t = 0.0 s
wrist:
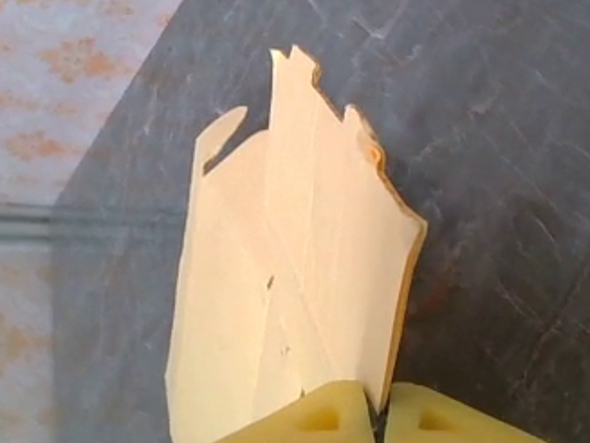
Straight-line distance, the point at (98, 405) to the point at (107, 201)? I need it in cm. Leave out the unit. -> 15
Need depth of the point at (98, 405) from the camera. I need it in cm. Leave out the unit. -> 55
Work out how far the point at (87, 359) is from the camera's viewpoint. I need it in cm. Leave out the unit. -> 58
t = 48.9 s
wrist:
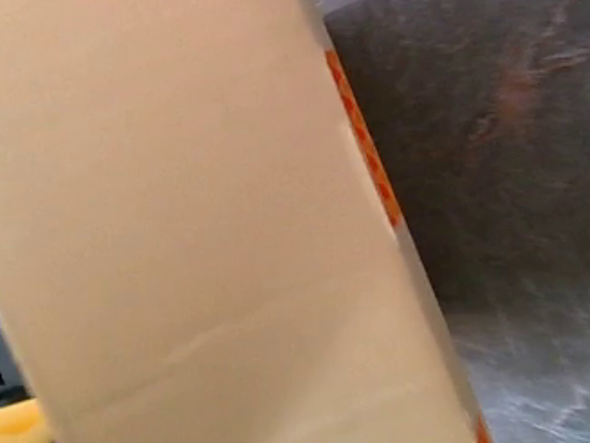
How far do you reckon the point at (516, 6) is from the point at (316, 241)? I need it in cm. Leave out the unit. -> 8
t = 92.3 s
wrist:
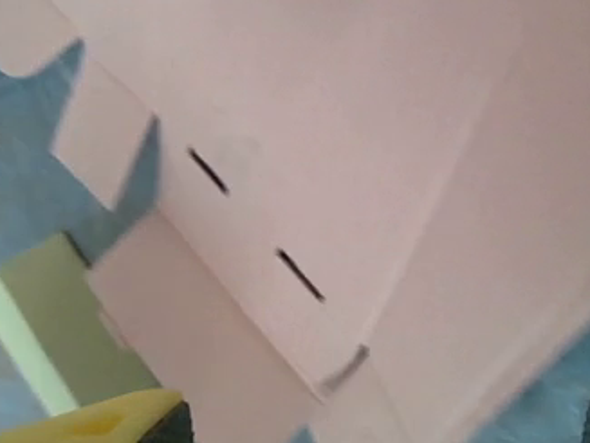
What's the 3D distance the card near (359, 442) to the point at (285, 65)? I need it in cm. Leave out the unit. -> 13
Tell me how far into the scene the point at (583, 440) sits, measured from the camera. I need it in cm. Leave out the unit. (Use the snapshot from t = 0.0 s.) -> 18
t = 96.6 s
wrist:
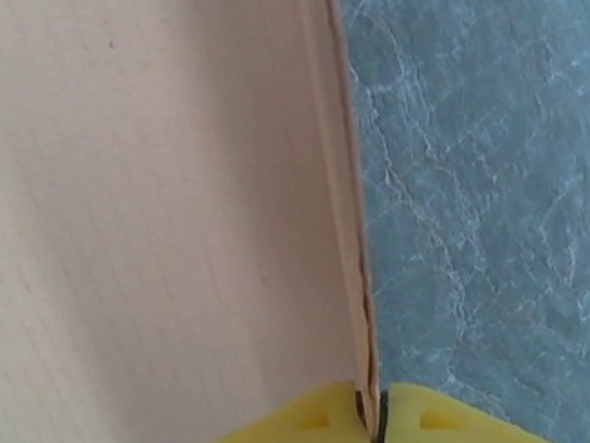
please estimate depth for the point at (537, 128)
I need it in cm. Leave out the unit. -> 27
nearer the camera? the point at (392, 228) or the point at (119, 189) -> point at (119, 189)
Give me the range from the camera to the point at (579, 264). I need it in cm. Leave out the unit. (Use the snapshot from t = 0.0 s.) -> 19
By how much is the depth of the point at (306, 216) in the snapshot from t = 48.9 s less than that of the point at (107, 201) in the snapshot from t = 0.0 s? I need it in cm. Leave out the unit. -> 49
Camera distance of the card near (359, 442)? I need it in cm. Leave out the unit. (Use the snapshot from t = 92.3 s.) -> 23
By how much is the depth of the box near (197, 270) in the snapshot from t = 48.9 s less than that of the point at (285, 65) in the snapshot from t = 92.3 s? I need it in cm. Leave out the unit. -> 9
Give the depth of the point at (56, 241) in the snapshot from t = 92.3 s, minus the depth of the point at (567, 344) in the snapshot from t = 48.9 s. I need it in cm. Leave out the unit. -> 25
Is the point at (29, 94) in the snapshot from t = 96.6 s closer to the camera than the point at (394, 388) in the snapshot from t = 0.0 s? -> no
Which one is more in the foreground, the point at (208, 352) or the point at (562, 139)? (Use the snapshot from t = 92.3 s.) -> point at (562, 139)
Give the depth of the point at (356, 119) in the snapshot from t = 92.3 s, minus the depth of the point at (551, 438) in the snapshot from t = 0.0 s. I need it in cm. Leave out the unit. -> -4
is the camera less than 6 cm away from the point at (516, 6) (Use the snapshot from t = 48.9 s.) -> no
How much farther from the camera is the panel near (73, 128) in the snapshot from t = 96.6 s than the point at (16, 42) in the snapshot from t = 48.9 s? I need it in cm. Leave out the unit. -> 11
